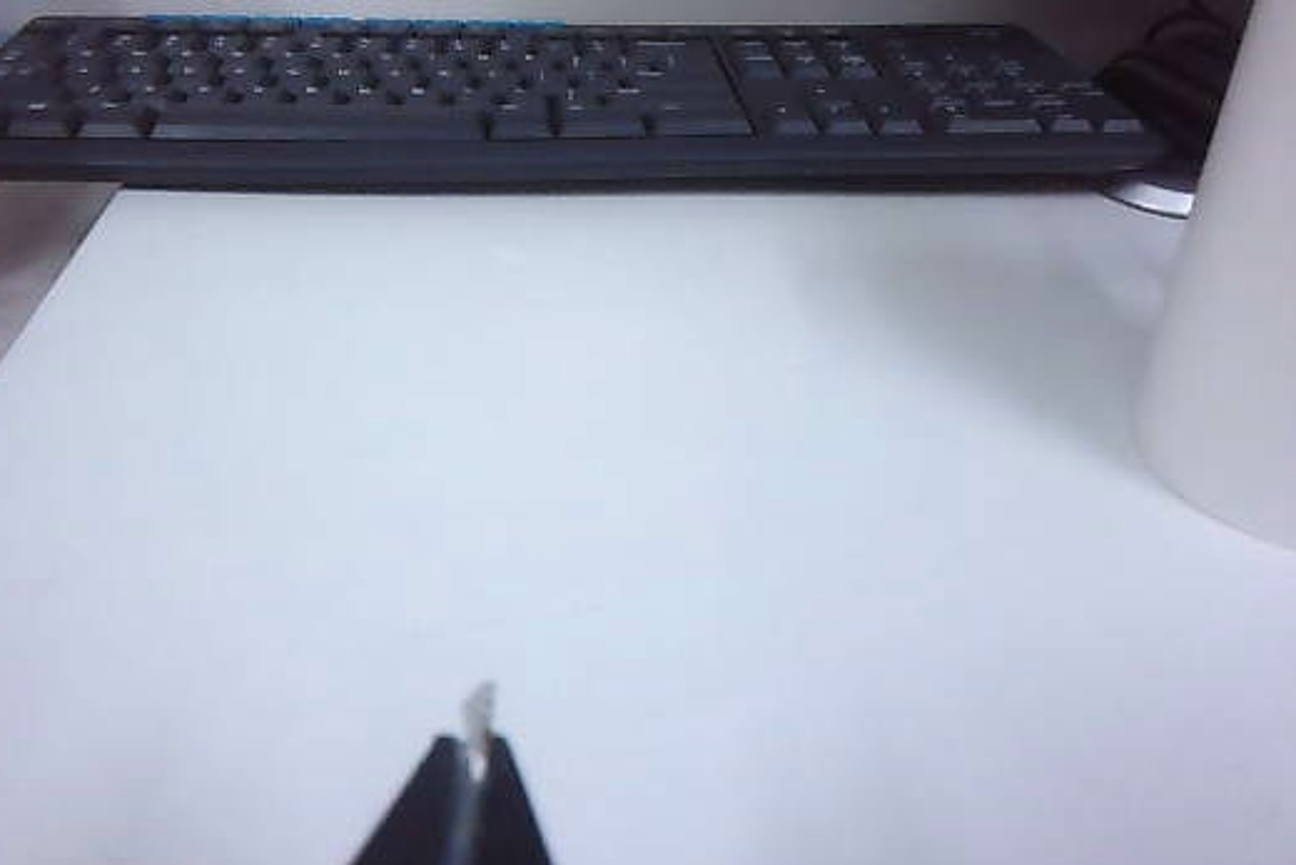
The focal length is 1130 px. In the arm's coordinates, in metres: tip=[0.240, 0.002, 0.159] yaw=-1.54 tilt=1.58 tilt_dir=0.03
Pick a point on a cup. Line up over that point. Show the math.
Cup: pixel (1269, 255)
Where the gripper would land: below the image
Offset right in the image ≈ 0.156 m
Offset up in the image ≈ 0.157 m
Image right, in the arm's axes = (cos(yaw), sin(yaw)) = (cos(-1.54), sin(-1.54)) = (0.031, -1.000)
Image up, in the arm's axes = (-sin(yaw), cos(yaw)) = (1.000, 0.031)
Move = offset right × image right + offset up × image up = 0.156 × (0.031, -1.000) + 0.157 × (1.000, 0.031) = (0.162, -0.151) m
New position = tip + move = (0.240, 0.002) + (0.162, -0.151) = (0.402, -0.149) m
Length of the move = √(0.162² + (-0.151)²) = 0.221 m
Lined up before the move (within 0.02 m)? 0.221 ≥ 0.02, so no
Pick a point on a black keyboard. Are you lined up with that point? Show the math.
Black keyboard: pixel (519, 100)
Where the gripper would land: below the image
Offset right in the image ≈ -0.015 m
Offset up in the image ≈ 0.342 m
Image right, in the arm's axes = (cos(yaw), sin(yaw)) = (cos(-1.54), sin(-1.54)) = (0.031, -1.000)
Image up, in the arm's axes = (-sin(yaw), cos(yaw)) = (1.000, 0.031)
Move = offset right × image right + offset up × image up = -0.015 × (0.031, -1.000) + 0.342 × (1.000, 0.031) = (0.342, 0.026) m
New position = tip + move = (0.240, 0.002) + (0.342, 0.026) = (0.582, 0.028) m
Length of the move = √(0.342² + 0.026²) = 0.343 m
Lined up (within 0.02 m)? 0.343 ≥ 0.02, so no
